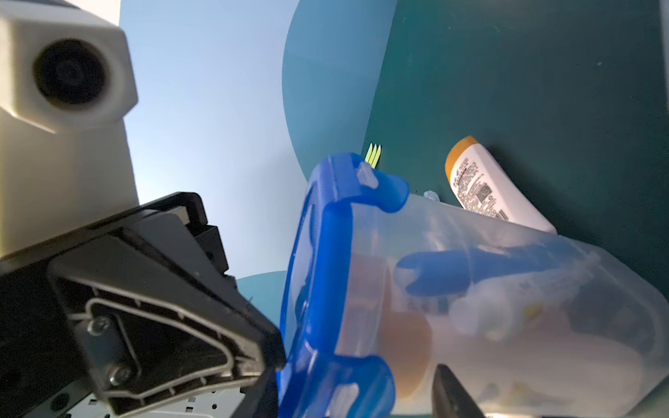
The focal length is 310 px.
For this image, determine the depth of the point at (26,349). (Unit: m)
0.108
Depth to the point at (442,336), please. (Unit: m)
0.093
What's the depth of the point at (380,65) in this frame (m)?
0.660
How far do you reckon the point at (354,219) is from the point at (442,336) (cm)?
4.3
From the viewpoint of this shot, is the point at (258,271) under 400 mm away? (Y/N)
N
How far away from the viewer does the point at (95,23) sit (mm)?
101
